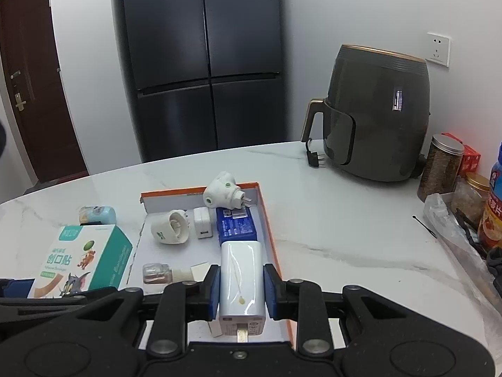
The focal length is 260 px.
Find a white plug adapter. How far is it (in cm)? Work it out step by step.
Pixel: (222, 192)
Endpoints: (209, 208), (238, 186)
Size in the image = sqrt((238 - 209)^2 + (208 - 186)^2) = 36 px
Actual size: about 6.2 cm
Distance from the camera = focal length * actual size / size in the image = 260 * 6.2 / 36 = 44.8 cm
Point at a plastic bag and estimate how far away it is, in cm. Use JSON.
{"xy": [458, 229], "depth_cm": 34.2}
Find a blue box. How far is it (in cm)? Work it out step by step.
Pixel: (235, 225)
Endpoints: (217, 226), (254, 223)
Size in the image = sqrt((254 - 217)^2 + (226 - 223)^2) = 37 px
Actual size: about 5.9 cm
Distance from the camera = focal length * actual size / size in the image = 260 * 5.9 / 37 = 41.5 cm
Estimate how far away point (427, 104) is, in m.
0.422
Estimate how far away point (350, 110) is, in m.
0.487
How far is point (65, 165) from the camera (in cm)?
214.0
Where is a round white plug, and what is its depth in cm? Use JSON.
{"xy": [170, 231], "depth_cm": 39.8}
